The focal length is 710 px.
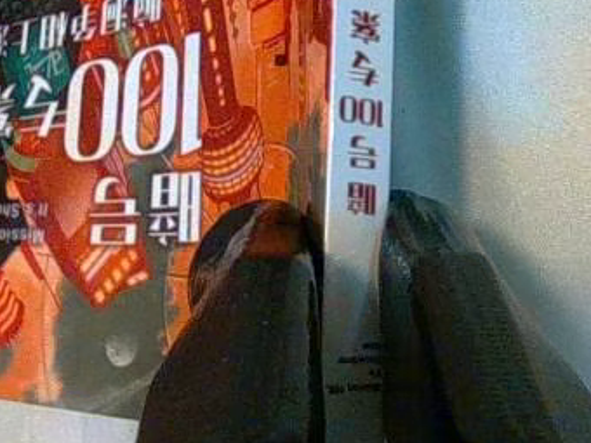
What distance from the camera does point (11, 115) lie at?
161 mm

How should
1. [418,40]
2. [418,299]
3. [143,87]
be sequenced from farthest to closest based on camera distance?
1. [143,87]
2. [418,40]
3. [418,299]

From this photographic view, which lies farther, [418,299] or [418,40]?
[418,40]

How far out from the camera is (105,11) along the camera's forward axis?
14.5cm

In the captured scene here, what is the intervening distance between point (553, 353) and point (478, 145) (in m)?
0.044

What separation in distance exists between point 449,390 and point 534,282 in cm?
4.2

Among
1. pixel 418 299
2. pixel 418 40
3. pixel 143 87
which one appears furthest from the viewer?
pixel 143 87

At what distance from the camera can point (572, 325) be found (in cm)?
9.9

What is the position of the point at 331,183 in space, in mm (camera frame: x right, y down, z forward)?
(4, -5, 85)

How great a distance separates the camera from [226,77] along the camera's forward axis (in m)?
0.126

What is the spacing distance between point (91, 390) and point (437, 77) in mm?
88

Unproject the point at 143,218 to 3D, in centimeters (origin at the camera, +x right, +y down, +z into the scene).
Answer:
(-3.0, -0.1, 13.6)

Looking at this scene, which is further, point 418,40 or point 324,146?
point 418,40

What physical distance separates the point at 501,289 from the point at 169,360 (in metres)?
0.035

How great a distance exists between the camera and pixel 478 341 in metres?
0.067

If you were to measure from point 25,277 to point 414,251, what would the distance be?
101mm

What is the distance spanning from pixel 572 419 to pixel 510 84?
57 millimetres

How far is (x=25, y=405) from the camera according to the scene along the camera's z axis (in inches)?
6.35

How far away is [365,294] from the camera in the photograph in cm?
8.6

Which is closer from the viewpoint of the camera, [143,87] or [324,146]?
[324,146]

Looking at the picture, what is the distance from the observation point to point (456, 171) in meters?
0.108

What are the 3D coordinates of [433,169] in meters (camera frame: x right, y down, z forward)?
(0.022, -0.008, 0.110)

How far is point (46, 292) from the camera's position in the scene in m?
0.146
